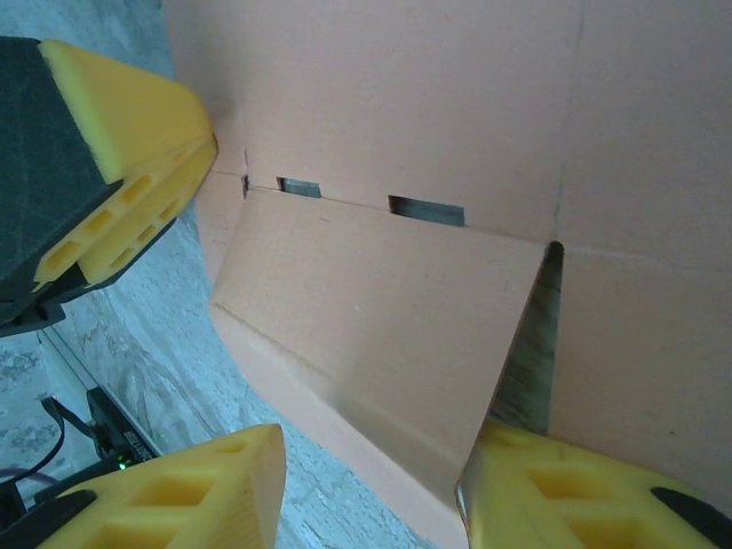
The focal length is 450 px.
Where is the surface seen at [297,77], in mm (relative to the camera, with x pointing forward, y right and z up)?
(112, -18, 50)

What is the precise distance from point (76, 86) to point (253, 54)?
4.6 centimetres

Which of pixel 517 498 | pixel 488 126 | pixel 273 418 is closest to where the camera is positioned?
pixel 517 498

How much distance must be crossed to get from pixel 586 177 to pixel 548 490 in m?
0.05

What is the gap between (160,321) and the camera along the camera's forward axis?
9.25 inches

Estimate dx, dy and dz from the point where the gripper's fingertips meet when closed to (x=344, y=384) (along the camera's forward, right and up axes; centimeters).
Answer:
(0.6, -0.6, 1.1)

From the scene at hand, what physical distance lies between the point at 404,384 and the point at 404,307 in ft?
0.05

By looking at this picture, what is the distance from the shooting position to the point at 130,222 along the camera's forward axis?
0.14 m

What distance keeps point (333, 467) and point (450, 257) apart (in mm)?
102

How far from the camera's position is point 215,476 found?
0.07 metres

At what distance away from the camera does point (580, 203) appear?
74 mm

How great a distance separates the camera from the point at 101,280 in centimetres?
15.1

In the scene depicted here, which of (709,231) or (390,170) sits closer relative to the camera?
(709,231)

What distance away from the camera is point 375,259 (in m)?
0.10

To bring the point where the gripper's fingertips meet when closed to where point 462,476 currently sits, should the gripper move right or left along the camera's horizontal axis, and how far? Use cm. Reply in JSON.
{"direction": "right", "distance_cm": 1.8}

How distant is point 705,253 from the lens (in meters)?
0.07

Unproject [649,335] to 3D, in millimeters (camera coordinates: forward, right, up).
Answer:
(72, 46, -10)

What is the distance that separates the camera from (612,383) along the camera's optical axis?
76mm

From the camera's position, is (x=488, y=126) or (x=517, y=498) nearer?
(x=517, y=498)

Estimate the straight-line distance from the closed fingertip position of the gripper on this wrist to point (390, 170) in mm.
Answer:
58

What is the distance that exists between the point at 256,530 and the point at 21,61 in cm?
10.9

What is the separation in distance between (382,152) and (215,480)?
0.07 metres

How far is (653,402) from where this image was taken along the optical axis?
0.238 ft

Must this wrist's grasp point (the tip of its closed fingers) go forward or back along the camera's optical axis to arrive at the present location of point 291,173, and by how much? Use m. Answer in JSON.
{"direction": "forward", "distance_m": 0.028}

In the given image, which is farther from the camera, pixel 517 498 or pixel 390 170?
pixel 390 170

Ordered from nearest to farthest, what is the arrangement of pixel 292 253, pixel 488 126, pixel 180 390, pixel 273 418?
1. pixel 488 126
2. pixel 292 253
3. pixel 273 418
4. pixel 180 390

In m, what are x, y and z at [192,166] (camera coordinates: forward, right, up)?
(0.146, -0.057, 0.036)
